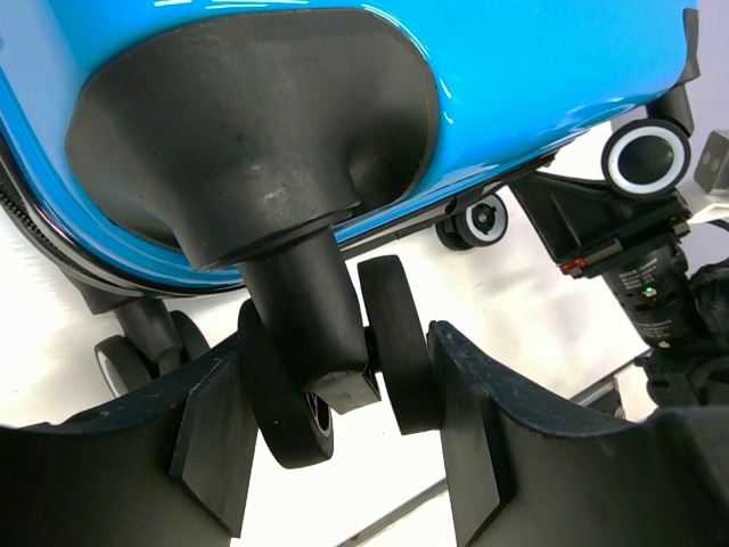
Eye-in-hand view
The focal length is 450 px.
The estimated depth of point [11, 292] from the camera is 255 millimeters.
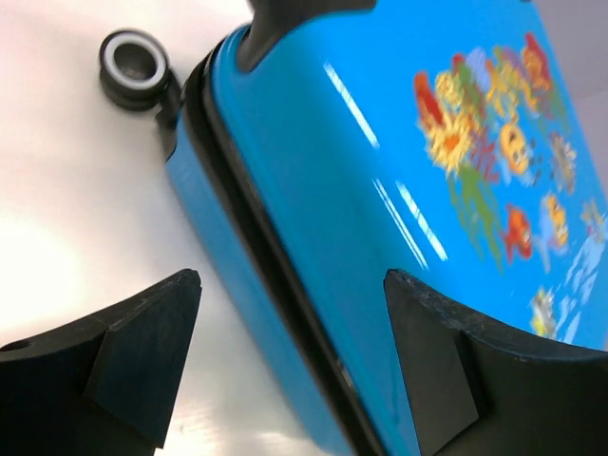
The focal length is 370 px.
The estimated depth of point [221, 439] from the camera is 342 millimeters.
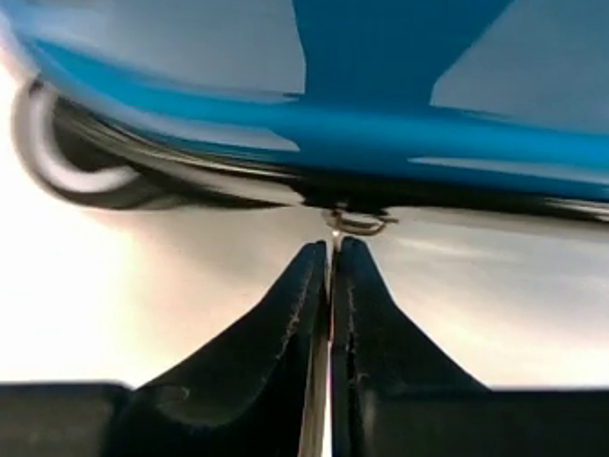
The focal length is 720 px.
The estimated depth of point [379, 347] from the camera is 92 millimeters.
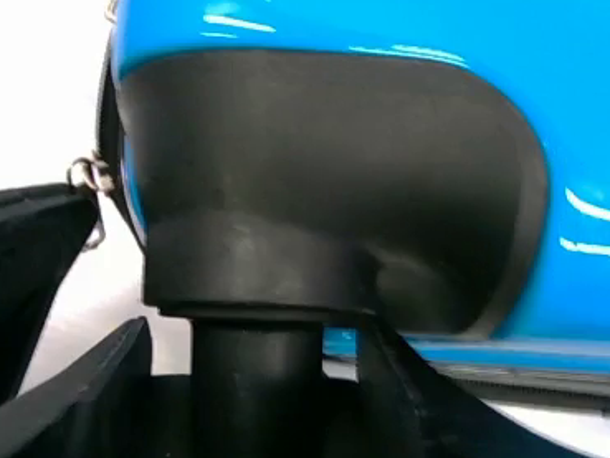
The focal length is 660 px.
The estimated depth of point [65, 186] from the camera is 198 millimeters.
